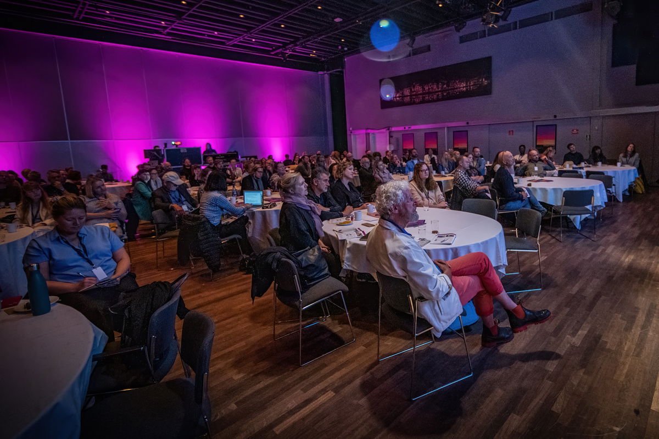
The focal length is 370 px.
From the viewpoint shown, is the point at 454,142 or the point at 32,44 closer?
the point at 32,44

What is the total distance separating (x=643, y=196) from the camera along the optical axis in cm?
955

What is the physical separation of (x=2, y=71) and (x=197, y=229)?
11131 millimetres

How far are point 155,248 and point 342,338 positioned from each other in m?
5.23

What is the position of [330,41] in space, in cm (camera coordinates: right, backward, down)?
(6, -1543, -748)

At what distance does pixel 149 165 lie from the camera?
34.8 ft

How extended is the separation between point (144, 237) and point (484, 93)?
1263 centimetres

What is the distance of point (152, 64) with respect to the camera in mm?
14039

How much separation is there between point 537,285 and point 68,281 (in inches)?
185

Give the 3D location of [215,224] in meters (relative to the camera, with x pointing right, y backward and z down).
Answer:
(-1.67, -5.38, 0.08)

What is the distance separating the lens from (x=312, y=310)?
4.09 m

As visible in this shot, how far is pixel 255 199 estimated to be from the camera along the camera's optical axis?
638cm

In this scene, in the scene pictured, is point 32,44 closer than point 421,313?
No

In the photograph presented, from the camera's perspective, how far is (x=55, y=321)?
201 cm

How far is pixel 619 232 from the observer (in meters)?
6.29

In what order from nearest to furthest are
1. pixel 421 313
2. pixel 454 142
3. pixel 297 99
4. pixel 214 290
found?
1. pixel 421 313
2. pixel 214 290
3. pixel 454 142
4. pixel 297 99

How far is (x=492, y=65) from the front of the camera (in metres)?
13.6

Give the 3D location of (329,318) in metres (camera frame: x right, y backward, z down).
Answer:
(0.00, -3.87, 1.04)

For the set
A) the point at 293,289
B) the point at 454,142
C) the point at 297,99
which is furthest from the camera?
the point at 297,99

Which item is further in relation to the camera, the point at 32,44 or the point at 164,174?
the point at 32,44

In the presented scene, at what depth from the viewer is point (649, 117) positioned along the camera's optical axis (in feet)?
35.4

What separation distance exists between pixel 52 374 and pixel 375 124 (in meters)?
17.5

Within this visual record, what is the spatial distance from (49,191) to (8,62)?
22.1 ft
